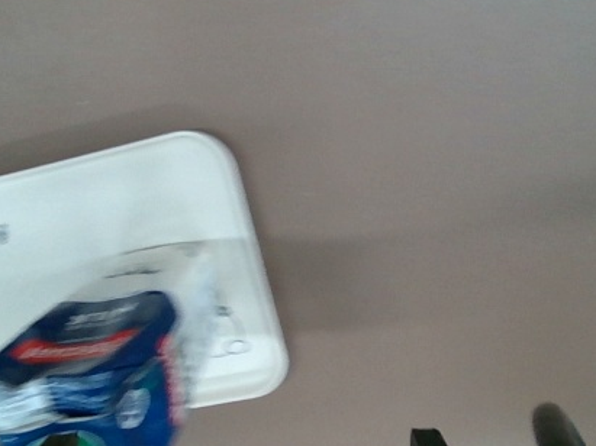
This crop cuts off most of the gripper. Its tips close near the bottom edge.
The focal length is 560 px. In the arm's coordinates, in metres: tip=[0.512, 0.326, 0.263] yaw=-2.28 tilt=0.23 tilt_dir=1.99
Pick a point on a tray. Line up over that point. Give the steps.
Tray: at (32, 248)
Going straight down, the gripper lands at: (297, 203)
Gap right in the image ≈ -0.202 m
Gap up in the image ≈ -0.034 m
Image right, in the arm's axes = (cos(yaw), sin(yaw)) = (cos(-2.28), sin(-2.28)) = (-0.651, -0.759)
Image up, in the arm's axes = (-sin(yaw), cos(yaw)) = (0.759, -0.651)
Move = gap right * image right + gap up * image up = -0.202 * (-0.651, -0.759) + (-0.034) * (0.759, -0.651) = (0.106, 0.175) m
Target = tip + move = (0.512, 0.326) + (0.106, 0.175) = (0.618, 0.501) m
Length of the move = sqrt(0.106^2 + 0.175^2) = 0.205 m
Lined up already (within 0.02 m)? 0.205 >= 0.02, so no
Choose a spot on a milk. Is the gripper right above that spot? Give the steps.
Milk: at (90, 378)
Going straight down, the gripper lands at: (297, 203)
Gap right in the image ≈ -0.082 m
Gap up in the image ≈ -0.032 m
Image right, in the arm's axes = (cos(yaw), sin(yaw)) = (cos(-2.28), sin(-2.28)) = (-0.651, -0.759)
Image up, in the arm's axes = (-sin(yaw), cos(yaw)) = (0.759, -0.651)
Move = gap right * image right + gap up * image up = -0.082 * (-0.651, -0.759) + (-0.032) * (0.759, -0.651) = (0.029, 0.083) m
Target = tip + move = (0.512, 0.326) + (0.029, 0.083) = (0.541, 0.409) m
Length of the move = sqrt(0.029^2 + 0.083^2) = 0.088 m
Lined up (within 0.02 m)? 0.088 >= 0.02, so no
